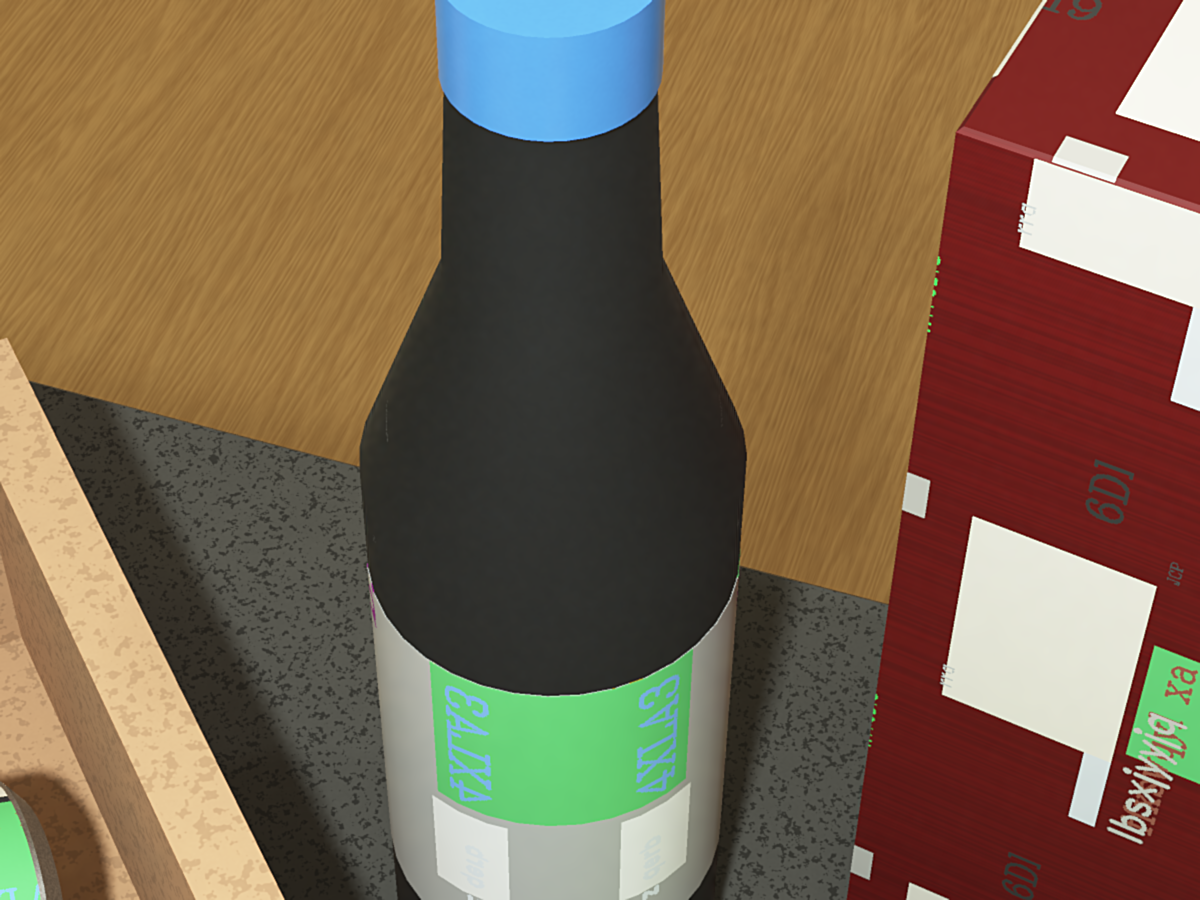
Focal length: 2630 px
what is distance between the bottle near column 553, row 489 and the spot at pixel column 333, row 431
[cm]
=> Straight line: 149.5 centimetres.
Range to the bottle near column 553, row 489? [cm]
=> 37.8 centimetres or so.
Figure out whether the spot at pixel column 689, row 563 or the spot at pixel column 333, row 431 is nearer the camera.
=> the spot at pixel column 689, row 563
what depth is the spot at pixel column 387, row 271 at
[cm]
=> It's 197.2 centimetres away.
